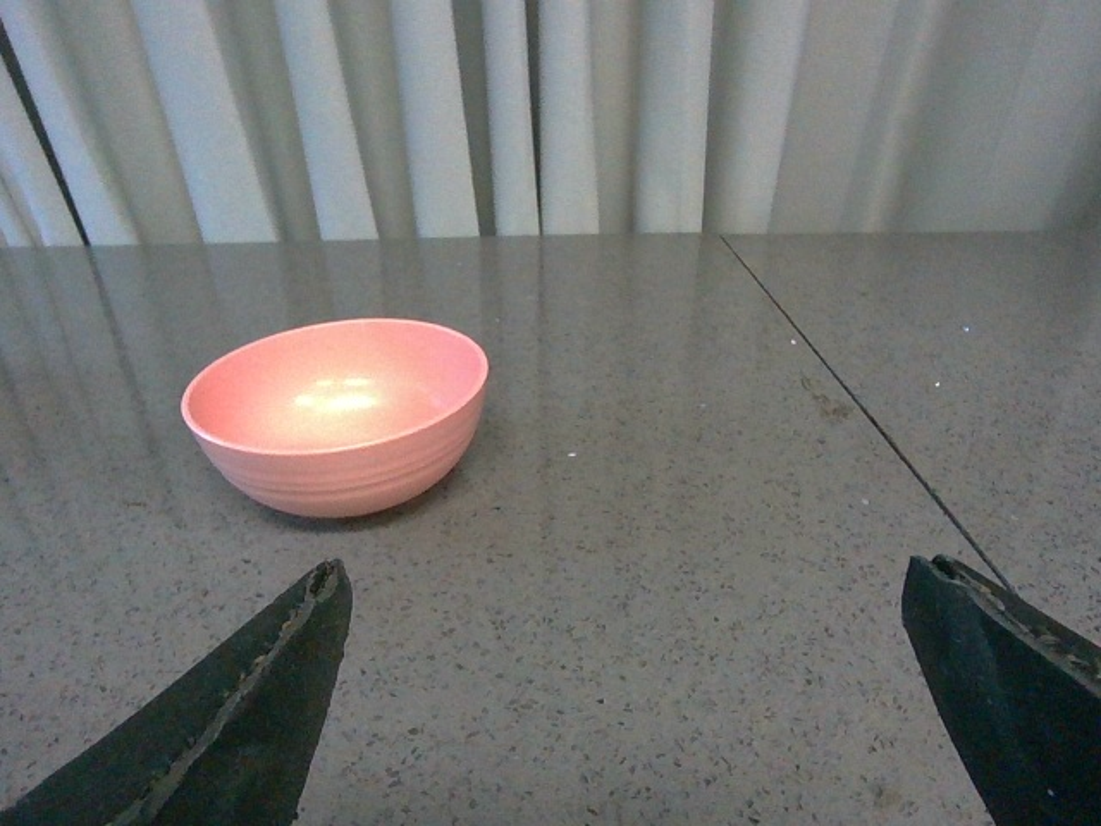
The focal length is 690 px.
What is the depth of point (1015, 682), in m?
0.08
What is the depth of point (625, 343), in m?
0.47
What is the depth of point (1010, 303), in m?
0.53
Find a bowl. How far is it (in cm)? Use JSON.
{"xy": [338, 417], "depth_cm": 37.3}
